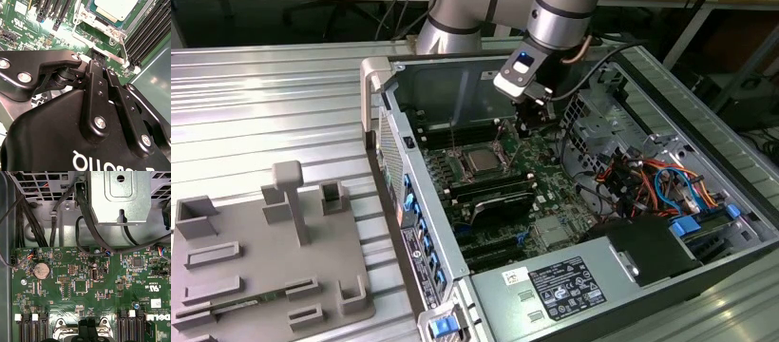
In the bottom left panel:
The spot at [82, 191] is it farther from camera than the spot at [42, 199]? (Y/N)
Answer: N
From the camera, how far is the spot at [81, 291]?
Answer: 21.1 centimetres
Now determine: the spot at [161, 180] or the motherboard seen at [112, 303], which is farther from the camera?
Answer: the motherboard seen at [112, 303]
